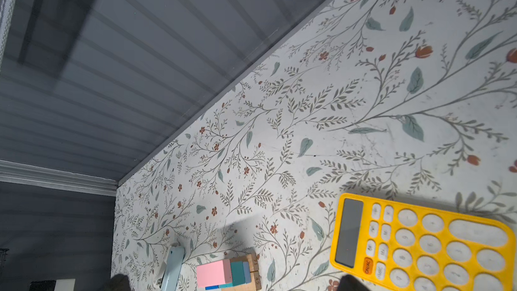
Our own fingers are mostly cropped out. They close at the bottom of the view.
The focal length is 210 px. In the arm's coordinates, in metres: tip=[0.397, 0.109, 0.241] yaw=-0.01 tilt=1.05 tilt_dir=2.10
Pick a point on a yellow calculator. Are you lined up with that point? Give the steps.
Yellow calculator: pixel (420, 258)
Where the gripper would land, going straight down: (355, 264)
Gap right in the image ≈ 0.060 m
Gap up in the image ≈ 0.006 m
Image right, in the arm's axes = (cos(yaw), sin(yaw)) = (cos(-0.01), sin(-0.01)) = (1.000, -0.010)
Image up, in the arm's axes = (-sin(yaw), cos(yaw)) = (0.010, 1.000)
Move = gap right × image right + gap up × image up = 0.060 × (1.000, -0.010) + 0.006 × (0.010, 1.000) = (0.060, 0.005) m
Target = tip + move = (0.397, 0.109) + (0.060, 0.005) = (0.457, 0.114) m
Length of the move = √(0.060² + 0.005²) = 0.060 m
Lined up (within 0.02 m)? 0.060 ≥ 0.02, so no
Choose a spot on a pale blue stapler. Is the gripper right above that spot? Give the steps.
Pale blue stapler: pixel (171, 272)
Where the gripper would land, going straight down: (355, 264)
Gap right in the image ≈ -0.359 m
Gap up in the image ≈ -0.022 m
Image right, in the arm's axes = (cos(yaw), sin(yaw)) = (cos(-0.01), sin(-0.01)) = (1.000, -0.010)
Image up, in the arm's axes = (-sin(yaw), cos(yaw)) = (0.010, 1.000)
Move = gap right × image right + gap up × image up = -0.359 × (1.000, -0.010) + (-0.022) × (0.010, 1.000) = (-0.359, -0.018) m
Target = tip + move = (0.397, 0.109) + (-0.359, -0.018) = (0.038, 0.091) m
Length of the move = √((-0.359)² + (-0.018)²) = 0.359 m
Lined up (within 0.02 m)? 0.359 ≥ 0.02, so no
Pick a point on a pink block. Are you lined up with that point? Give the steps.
Pink block: pixel (213, 274)
Where the gripper would land, going straight down: (355, 264)
Gap right in the image ≈ -0.175 m
Gap up in the image ≈ -0.014 m
Image right, in the arm's axes = (cos(yaw), sin(yaw)) = (cos(-0.01), sin(-0.01)) = (1.000, -0.010)
Image up, in the arm's axes = (-sin(yaw), cos(yaw)) = (0.010, 1.000)
Move = gap right × image right + gap up × image up = -0.175 × (1.000, -0.010) + (-0.014) × (0.010, 1.000) = (-0.175, -0.012) m
Target = tip + move = (0.397, 0.109) + (-0.175, -0.012) = (0.222, 0.097) m
Length of the move = √((-0.175)² + (-0.012)²) = 0.175 m
Lined up (within 0.02 m)? 0.175 ≥ 0.02, so no
